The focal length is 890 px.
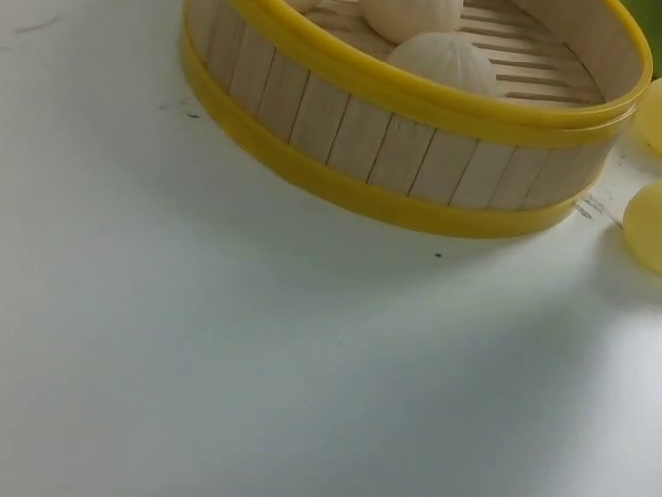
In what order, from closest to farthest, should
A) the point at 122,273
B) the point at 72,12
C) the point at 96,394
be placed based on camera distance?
1. the point at 96,394
2. the point at 122,273
3. the point at 72,12

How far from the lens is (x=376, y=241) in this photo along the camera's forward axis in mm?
375

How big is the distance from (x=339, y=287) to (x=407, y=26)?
0.487ft

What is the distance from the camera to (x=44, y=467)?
0.846ft

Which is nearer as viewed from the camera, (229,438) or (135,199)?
(229,438)

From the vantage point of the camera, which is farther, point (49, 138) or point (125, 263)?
point (49, 138)

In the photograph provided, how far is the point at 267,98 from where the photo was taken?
37.4 cm

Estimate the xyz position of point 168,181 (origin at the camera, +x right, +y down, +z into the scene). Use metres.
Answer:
(-0.064, -0.026, 0.363)

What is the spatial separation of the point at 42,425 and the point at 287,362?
83 millimetres

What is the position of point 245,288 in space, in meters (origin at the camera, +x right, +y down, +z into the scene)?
(-0.031, 0.015, 0.333)

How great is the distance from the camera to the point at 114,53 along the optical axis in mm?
414

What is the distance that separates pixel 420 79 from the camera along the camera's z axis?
34.6 centimetres

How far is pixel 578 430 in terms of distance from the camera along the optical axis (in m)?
0.328

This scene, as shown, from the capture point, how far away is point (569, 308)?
0.381 meters

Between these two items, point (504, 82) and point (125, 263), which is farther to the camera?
point (504, 82)

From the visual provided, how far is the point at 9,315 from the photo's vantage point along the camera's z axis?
0.962 ft

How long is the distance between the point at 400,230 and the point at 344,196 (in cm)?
2.8

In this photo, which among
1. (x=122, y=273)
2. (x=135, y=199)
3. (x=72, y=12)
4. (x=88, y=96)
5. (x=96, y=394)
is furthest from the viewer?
(x=72, y=12)

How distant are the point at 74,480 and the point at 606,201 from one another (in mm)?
306

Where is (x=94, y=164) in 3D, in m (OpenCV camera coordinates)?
(-0.091, -0.032, 0.357)

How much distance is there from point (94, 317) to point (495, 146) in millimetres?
167

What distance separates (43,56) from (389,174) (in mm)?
156

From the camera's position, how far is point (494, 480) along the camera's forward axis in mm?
299
